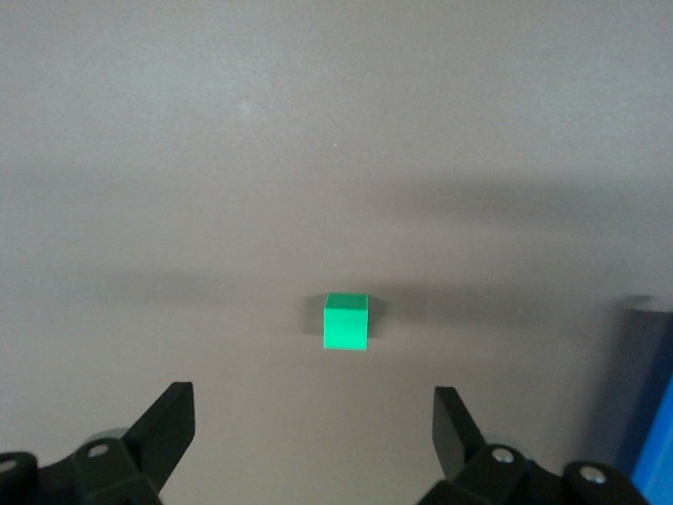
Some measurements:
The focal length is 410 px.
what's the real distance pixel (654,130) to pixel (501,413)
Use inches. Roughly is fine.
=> Around 10 inches
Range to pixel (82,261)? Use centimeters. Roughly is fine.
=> Around 35 centimeters
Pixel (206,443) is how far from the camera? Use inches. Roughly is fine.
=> Around 16 inches
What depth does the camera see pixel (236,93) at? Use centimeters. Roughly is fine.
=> Around 30 centimeters
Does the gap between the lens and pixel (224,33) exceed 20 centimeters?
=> Yes
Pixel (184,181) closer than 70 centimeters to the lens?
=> Yes
